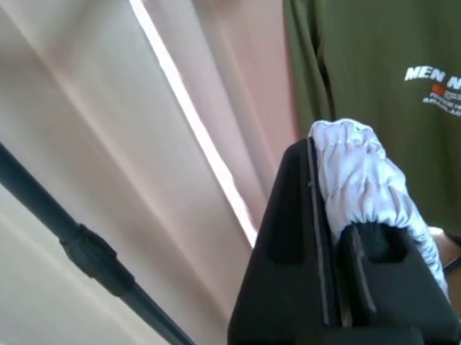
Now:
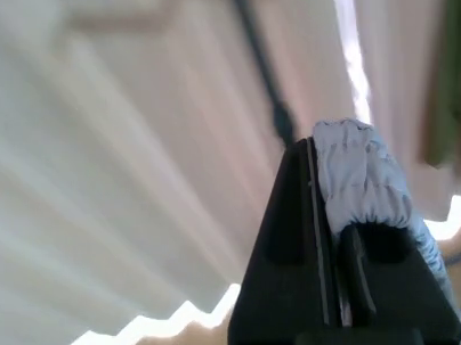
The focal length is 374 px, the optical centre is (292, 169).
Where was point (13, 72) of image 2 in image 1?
out of view
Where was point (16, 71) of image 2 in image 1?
out of view
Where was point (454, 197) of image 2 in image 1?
hidden
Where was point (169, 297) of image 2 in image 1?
out of view
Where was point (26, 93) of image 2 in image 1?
out of view
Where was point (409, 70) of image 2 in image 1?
[276, 127]
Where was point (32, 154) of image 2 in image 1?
out of view
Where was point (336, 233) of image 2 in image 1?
on the gripper
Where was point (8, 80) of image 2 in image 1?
out of view
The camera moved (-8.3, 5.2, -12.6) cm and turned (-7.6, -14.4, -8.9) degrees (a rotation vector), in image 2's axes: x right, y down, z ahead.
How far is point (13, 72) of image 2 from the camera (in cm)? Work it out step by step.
Same point in image 1: out of view, so can't triangulate
Depth ≈ 55.0 cm
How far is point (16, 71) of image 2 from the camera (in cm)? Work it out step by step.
Same point in image 1: out of view, so can't triangulate
Depth ≈ 55.0 cm
